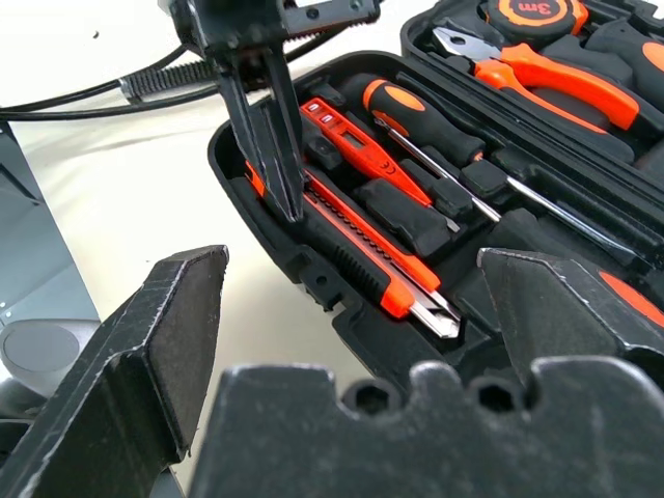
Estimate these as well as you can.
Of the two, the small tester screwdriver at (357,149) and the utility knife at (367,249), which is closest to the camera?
The utility knife.

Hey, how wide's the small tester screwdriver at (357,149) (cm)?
1.8 centimetres.

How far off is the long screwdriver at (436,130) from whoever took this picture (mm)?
226 millimetres.

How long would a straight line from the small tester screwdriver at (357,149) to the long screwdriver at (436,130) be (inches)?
1.8 inches.

